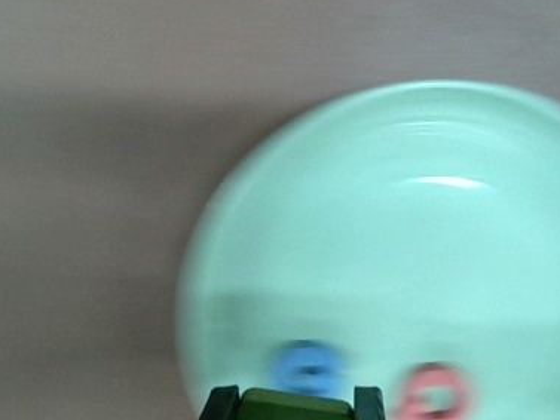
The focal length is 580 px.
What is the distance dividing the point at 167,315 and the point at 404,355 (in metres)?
0.107

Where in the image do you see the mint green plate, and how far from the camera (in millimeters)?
(479, 236), 238 millimeters

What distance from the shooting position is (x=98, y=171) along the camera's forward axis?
25.3 cm

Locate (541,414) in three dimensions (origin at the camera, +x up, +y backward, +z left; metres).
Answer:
(-0.093, -0.249, -0.118)

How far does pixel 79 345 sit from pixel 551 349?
8.34 inches

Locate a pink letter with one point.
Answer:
(430, 395)

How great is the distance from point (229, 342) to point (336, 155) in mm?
90

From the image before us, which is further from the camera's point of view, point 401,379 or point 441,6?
point 401,379

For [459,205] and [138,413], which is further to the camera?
[138,413]

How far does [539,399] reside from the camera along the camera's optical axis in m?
0.248

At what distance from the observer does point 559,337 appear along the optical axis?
0.795ft

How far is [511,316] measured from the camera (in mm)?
243

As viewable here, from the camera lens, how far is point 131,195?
0.253 metres

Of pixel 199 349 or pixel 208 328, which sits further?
pixel 199 349

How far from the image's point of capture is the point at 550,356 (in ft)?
0.801

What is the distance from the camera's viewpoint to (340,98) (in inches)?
9.33

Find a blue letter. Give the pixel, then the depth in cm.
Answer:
[306, 368], 25.2 cm

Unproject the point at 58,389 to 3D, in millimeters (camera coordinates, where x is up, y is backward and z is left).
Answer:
(-83, -274, 101)

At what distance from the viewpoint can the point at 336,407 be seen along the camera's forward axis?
0.148 metres
